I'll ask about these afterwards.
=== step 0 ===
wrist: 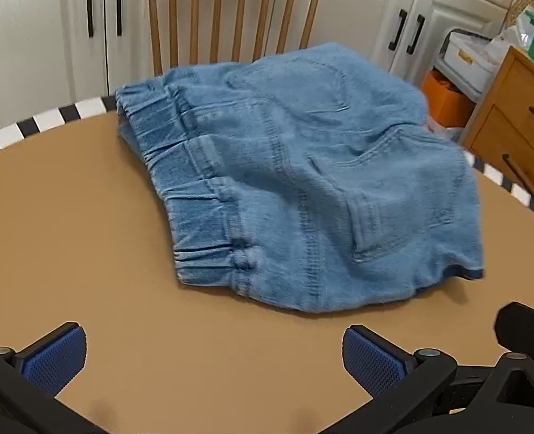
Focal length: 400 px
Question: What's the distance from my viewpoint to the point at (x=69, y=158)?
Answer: approx. 31.0 cm

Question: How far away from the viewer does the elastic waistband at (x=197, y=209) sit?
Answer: approx. 25.4 cm

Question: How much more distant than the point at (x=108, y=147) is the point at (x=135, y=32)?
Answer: approx. 54.1 cm

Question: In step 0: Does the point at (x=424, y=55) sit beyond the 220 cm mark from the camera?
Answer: no

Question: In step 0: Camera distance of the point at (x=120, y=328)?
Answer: approx. 22.2 cm

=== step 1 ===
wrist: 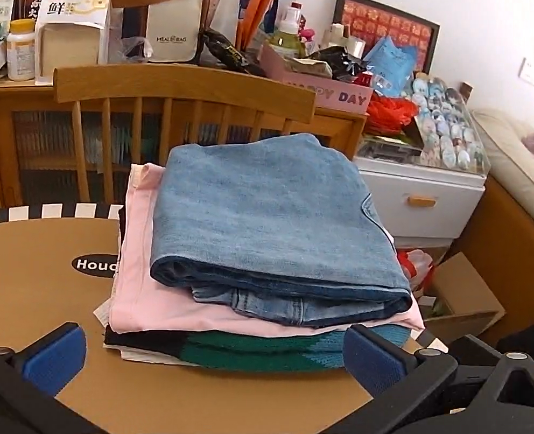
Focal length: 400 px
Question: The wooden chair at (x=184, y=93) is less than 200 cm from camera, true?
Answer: yes

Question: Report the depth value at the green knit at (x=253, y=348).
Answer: approx. 31.6 cm

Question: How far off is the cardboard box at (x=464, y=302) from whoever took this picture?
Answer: approx. 116.1 cm

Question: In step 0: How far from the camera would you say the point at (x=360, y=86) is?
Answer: approx. 41.2 cm

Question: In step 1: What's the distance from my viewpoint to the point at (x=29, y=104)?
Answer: approx. 66.3 cm

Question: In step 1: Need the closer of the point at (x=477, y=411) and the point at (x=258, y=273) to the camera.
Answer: the point at (x=477, y=411)

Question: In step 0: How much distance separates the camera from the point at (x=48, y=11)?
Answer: approx. 75.2 cm

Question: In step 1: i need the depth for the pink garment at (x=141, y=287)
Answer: approx. 32.9 cm

